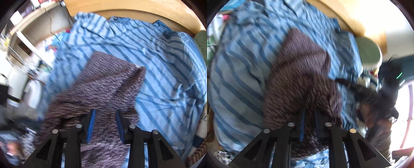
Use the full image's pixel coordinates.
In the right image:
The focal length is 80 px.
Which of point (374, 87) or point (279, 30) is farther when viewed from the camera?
point (374, 87)

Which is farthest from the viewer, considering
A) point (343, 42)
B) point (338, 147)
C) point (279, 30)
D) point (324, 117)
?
point (343, 42)

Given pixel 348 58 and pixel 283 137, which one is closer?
pixel 283 137

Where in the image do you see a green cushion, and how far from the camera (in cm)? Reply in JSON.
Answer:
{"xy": [368, 50], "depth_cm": 49.8}

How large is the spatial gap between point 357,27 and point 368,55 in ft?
0.842

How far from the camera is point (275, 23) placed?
7.27 inches

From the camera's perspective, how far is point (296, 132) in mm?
65

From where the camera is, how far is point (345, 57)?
1.430 ft

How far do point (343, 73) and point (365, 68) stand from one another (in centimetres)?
25.3

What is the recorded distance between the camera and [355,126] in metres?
0.440

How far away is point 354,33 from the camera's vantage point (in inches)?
20.41

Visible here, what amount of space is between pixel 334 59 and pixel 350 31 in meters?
0.392

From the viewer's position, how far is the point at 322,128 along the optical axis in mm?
71

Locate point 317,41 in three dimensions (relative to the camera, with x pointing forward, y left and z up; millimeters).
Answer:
(348, -40, 230)

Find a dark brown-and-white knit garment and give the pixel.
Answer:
(297, 77)

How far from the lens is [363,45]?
1.717 feet

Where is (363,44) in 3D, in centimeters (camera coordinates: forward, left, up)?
(52.5, -48.2, 39.1)

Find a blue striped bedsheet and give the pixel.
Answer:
(239, 77)

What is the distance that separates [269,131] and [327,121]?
0.061m

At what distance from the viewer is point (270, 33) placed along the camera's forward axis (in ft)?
0.597
